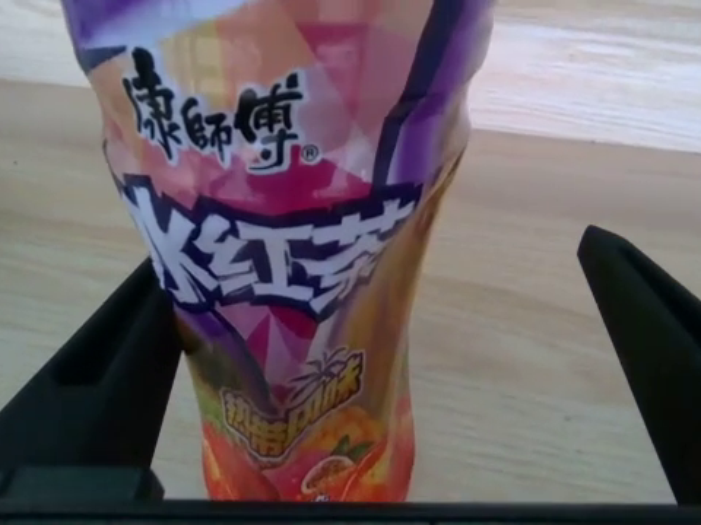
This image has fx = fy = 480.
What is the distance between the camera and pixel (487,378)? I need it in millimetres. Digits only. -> 193
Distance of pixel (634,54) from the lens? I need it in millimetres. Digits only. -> 342
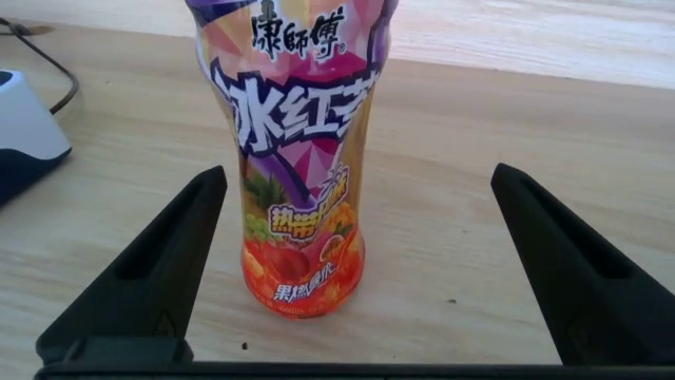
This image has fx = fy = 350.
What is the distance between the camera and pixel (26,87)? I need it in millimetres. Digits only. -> 229
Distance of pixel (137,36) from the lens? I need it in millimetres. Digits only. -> 487
